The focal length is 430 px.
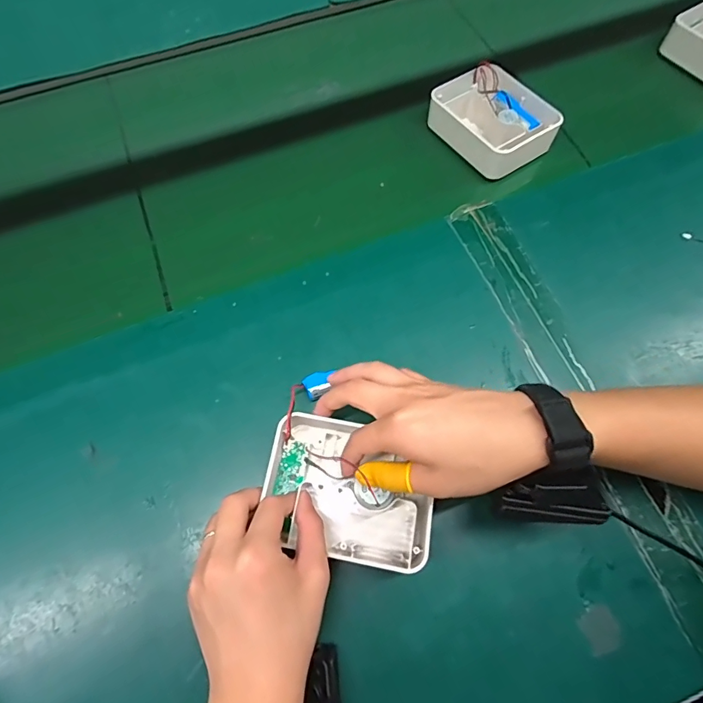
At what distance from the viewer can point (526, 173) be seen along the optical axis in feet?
1.602

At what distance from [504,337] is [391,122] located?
0.306 meters

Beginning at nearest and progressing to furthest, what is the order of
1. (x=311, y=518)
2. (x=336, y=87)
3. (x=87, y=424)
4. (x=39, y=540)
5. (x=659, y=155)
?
(x=311, y=518)
(x=39, y=540)
(x=87, y=424)
(x=659, y=155)
(x=336, y=87)

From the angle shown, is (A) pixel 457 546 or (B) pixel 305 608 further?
(A) pixel 457 546

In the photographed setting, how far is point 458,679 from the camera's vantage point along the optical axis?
1.091ft

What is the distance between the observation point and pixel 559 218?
17.75 inches

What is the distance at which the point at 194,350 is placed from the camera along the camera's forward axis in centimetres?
41.0

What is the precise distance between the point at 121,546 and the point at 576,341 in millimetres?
438

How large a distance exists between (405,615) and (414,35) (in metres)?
0.660

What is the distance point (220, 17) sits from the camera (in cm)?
60.9

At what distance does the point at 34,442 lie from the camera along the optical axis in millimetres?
378

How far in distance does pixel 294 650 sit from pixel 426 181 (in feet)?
1.517

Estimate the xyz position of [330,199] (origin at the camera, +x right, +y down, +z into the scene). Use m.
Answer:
(-0.025, -0.177, 0.496)

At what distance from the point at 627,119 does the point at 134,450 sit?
2.431 ft

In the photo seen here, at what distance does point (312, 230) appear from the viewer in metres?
0.479

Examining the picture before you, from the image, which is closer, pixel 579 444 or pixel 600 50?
pixel 579 444

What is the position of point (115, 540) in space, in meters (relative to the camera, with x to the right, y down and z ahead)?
(-0.194, 0.154, 0.354)

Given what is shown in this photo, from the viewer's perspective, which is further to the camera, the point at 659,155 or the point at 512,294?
the point at 659,155

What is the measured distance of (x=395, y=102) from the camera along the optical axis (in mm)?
538

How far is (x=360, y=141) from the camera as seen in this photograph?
52.1 centimetres

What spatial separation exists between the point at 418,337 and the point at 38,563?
372 mm

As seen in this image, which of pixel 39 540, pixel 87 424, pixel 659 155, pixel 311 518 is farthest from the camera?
pixel 659 155

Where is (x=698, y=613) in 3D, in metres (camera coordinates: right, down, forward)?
(0.263, 0.199, 0.340)
